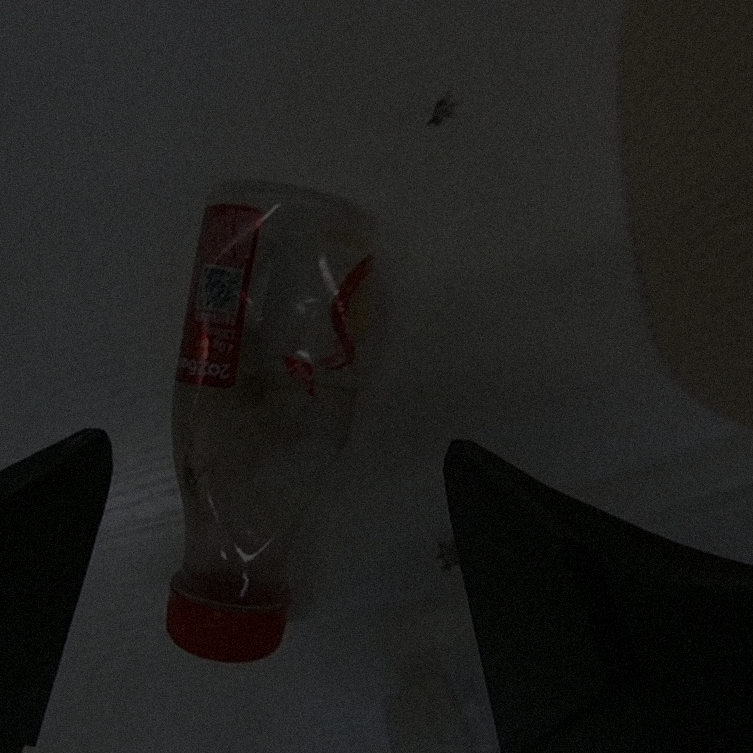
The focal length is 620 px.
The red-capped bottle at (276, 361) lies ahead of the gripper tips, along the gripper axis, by 42 millimeters.
